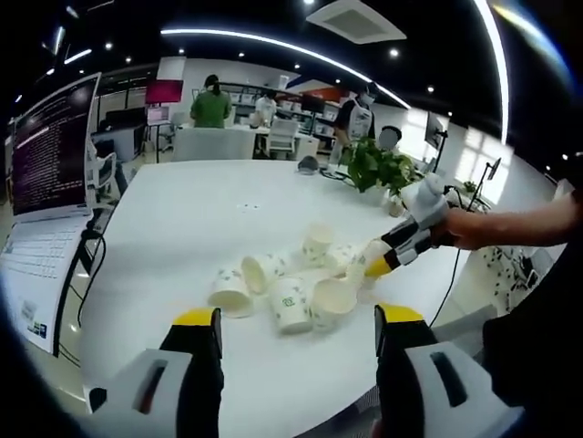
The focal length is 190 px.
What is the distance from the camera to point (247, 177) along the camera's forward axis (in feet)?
2.876

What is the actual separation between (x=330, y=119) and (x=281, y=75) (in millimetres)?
1941

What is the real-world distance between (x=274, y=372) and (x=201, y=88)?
17.502ft

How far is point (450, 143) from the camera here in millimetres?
3844

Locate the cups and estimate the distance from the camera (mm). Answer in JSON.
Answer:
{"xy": [292, 283], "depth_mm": 312}

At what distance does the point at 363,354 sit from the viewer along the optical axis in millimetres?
266

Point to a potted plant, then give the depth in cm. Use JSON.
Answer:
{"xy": [378, 170], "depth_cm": 78.2}

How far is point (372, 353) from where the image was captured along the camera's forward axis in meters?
0.268

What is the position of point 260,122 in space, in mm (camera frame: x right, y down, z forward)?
(-688, -1849, 3345)

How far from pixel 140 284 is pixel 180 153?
89.2cm

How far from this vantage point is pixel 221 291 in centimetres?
26.3

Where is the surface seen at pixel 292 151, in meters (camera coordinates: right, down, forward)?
(-0.064, -1.151, 3.138)

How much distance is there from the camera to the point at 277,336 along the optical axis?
28.1 centimetres

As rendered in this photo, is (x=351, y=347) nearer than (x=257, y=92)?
Yes

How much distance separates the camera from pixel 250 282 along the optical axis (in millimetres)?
342

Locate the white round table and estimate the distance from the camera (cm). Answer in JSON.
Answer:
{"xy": [182, 219], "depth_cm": 49.7}

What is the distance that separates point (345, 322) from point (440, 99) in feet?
19.168

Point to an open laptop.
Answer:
[41,174]

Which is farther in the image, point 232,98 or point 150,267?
point 232,98

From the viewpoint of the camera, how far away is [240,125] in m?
3.313

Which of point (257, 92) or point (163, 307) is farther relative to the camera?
point (257, 92)
